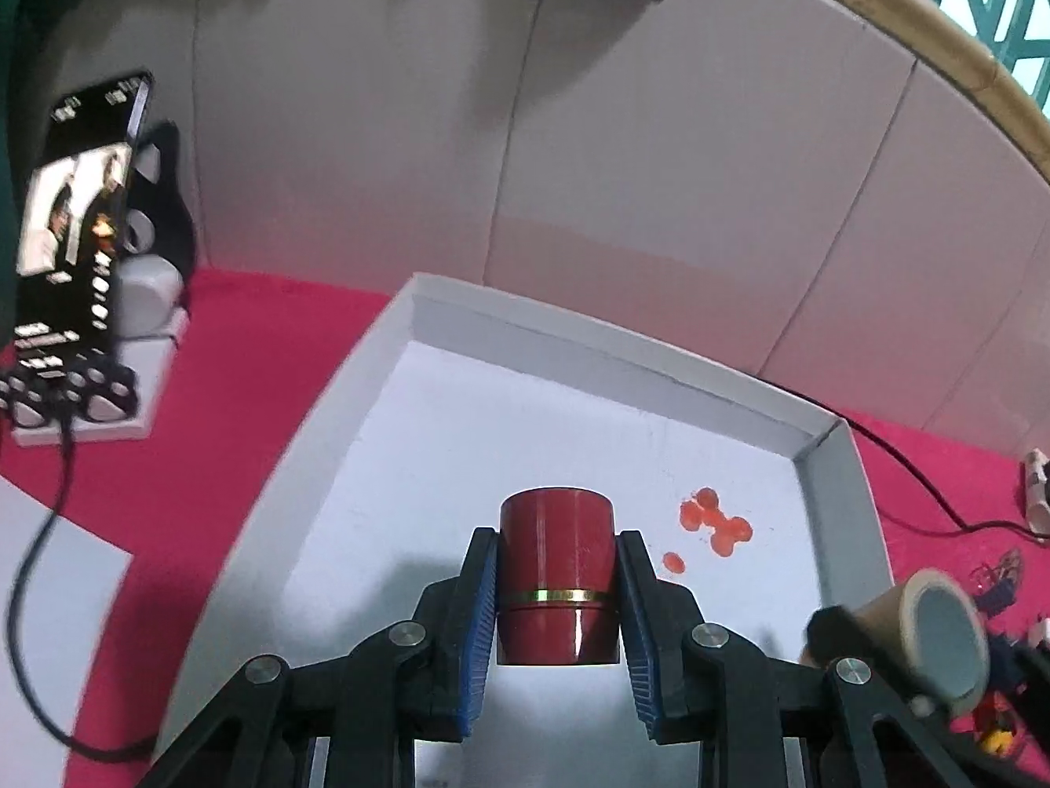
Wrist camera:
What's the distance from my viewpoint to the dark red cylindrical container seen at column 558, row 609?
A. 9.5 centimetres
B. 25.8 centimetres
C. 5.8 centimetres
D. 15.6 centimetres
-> A
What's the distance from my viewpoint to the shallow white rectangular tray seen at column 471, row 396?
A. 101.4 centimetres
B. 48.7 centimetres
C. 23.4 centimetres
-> C
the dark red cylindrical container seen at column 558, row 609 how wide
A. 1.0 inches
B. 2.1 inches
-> A
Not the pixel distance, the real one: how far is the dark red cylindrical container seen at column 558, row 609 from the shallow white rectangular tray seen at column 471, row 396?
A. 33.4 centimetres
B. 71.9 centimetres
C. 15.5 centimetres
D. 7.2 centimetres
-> C
